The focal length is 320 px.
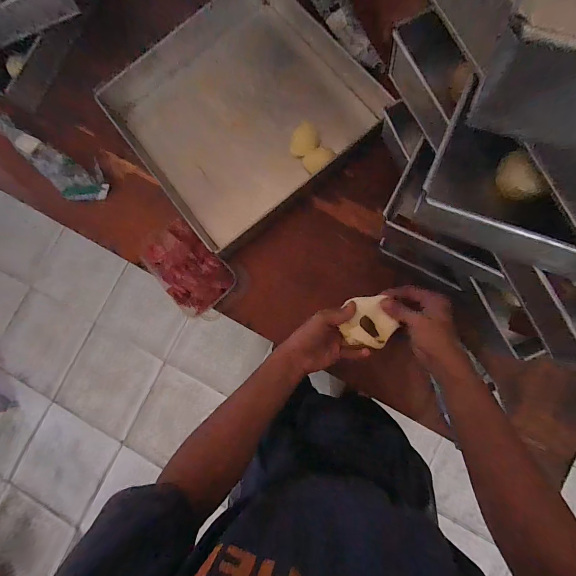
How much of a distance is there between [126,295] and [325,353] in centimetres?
145.6

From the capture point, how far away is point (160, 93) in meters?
0.664

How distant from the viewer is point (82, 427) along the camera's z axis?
1.544m

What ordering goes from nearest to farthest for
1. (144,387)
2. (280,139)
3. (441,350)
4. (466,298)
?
(441,350), (466,298), (280,139), (144,387)

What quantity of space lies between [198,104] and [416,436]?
0.908 m

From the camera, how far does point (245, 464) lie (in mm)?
384

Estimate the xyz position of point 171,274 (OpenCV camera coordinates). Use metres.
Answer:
(-0.211, -0.025, 0.596)

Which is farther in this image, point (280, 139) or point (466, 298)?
point (280, 139)

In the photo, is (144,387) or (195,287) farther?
(144,387)

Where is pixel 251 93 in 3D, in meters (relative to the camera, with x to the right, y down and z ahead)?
(-0.070, -0.393, 0.649)

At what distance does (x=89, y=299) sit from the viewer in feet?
5.283

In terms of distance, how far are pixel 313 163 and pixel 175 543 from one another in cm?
58.1

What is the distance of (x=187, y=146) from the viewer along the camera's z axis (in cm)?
67.6

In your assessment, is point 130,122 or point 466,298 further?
point 130,122

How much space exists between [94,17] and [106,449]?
1.633m

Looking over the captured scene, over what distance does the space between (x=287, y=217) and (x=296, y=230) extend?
30 mm

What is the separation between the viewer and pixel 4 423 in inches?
61.03

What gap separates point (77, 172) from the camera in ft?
2.155

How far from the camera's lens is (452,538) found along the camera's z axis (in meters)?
0.538

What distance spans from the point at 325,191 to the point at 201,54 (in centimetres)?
37.0

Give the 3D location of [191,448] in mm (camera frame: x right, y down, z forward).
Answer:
(-110, 186, 372)

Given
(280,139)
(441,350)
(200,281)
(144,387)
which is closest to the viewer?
(441,350)

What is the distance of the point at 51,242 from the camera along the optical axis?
1.714 meters
